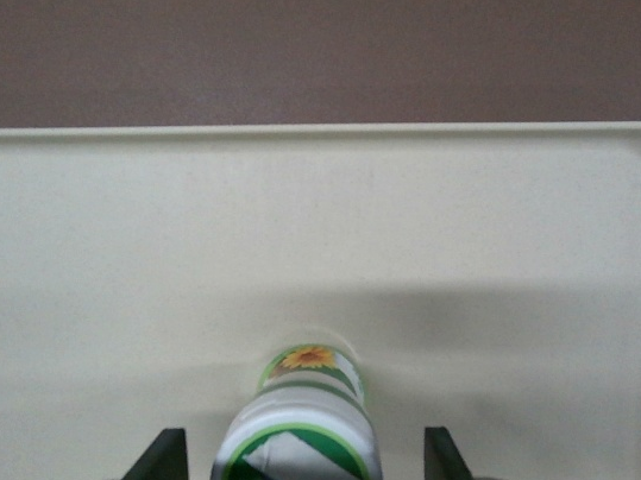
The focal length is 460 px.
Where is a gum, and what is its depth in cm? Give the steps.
Location: (299, 469)
Opposite edges: (217, 453), (378, 453)
Size in the image = 378 - 217 = 161 px
True size ~ 4.9 cm
Distance from the camera = focal length * true size / size in the image = 460 * 4.9 / 161 = 14.0 cm
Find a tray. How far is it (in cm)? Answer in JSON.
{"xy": [93, 231], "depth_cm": 21.7}
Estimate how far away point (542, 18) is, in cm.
20.6
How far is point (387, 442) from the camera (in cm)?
22.8
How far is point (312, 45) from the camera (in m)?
0.208
